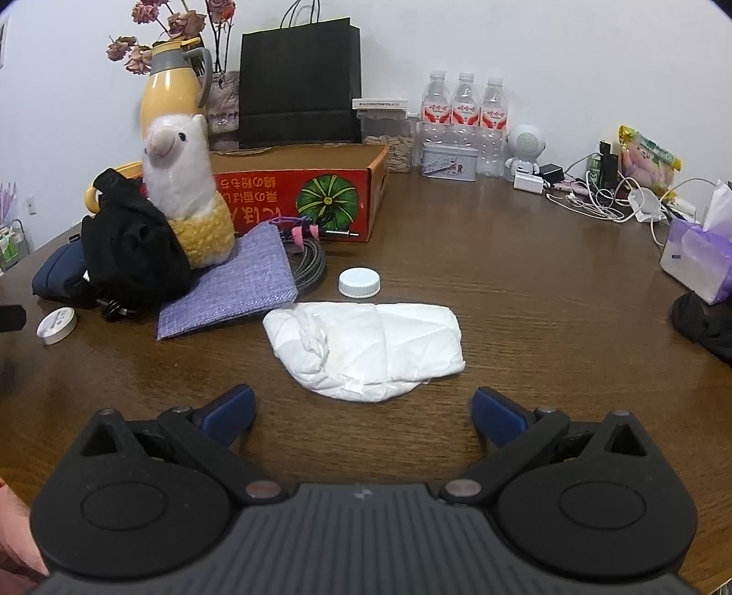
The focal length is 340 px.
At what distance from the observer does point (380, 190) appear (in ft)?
1.258

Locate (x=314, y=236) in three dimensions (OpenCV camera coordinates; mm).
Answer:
(-41, -56, 271)

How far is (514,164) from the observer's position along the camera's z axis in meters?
0.640

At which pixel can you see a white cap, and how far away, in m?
(359, 283), 0.236 m

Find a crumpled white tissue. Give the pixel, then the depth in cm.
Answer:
(371,348), 17.2 cm

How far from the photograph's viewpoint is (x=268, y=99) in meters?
0.598

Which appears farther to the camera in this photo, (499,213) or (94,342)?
(499,213)

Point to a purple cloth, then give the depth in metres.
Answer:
(229, 286), 0.213 metres

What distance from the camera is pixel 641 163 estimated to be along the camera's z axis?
1.815 ft

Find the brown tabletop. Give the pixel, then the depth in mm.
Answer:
(503,256), 305 mm

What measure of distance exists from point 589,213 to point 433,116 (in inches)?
14.29

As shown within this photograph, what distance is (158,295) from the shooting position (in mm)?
195

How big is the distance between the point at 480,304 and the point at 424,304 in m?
0.041

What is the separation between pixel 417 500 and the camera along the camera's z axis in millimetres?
53

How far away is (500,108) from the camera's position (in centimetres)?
58.5

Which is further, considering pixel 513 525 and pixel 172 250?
pixel 172 250

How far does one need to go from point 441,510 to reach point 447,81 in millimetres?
782

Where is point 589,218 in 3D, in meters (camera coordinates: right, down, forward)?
(0.368, -0.142, 0.457)

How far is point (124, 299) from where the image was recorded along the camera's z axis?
0.603ft

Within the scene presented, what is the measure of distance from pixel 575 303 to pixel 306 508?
0.262 meters

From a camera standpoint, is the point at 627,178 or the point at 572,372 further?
the point at 627,178
